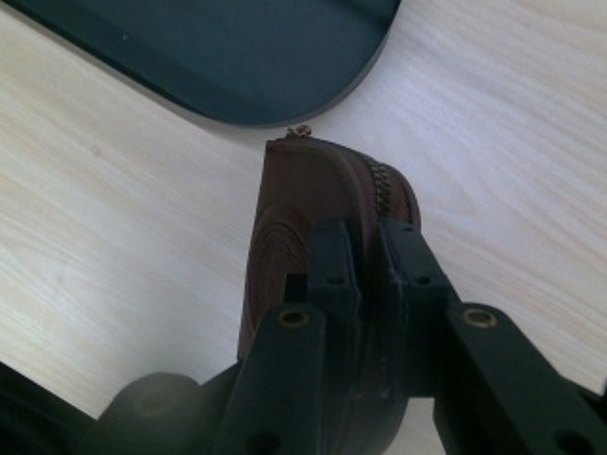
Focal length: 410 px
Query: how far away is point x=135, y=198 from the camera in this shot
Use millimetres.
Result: 247 mm
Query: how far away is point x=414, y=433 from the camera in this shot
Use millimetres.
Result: 252 mm
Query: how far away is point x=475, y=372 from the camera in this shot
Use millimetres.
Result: 58 mm
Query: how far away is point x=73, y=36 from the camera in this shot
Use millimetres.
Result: 236 mm
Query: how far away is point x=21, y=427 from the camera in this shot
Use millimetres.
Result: 295 mm
